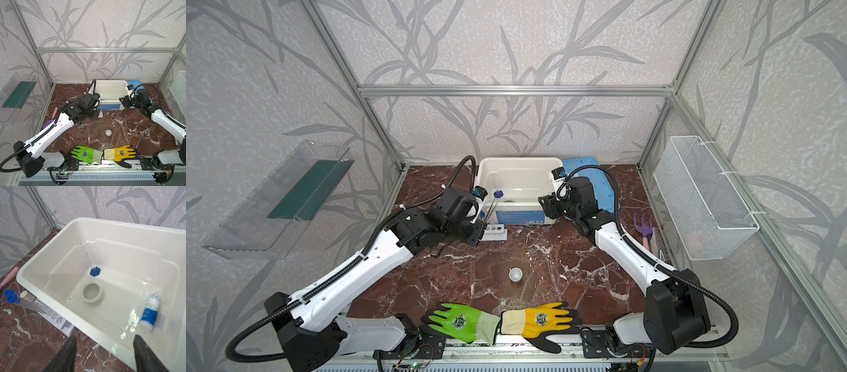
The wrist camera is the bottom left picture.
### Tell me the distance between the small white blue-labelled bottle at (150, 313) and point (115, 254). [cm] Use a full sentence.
The small white blue-labelled bottle at (150, 313) and point (115, 254) sit about 18.9 cm from each other.

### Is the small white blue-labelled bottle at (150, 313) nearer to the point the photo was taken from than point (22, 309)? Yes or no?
yes

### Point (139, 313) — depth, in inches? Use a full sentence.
The range from the camera to point (139, 313) is 11.3 in.

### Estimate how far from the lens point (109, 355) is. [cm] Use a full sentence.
From where the picture was taken, point (109, 355) is about 26.1 cm away.

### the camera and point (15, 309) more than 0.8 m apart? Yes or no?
no

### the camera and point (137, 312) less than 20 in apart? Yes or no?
yes

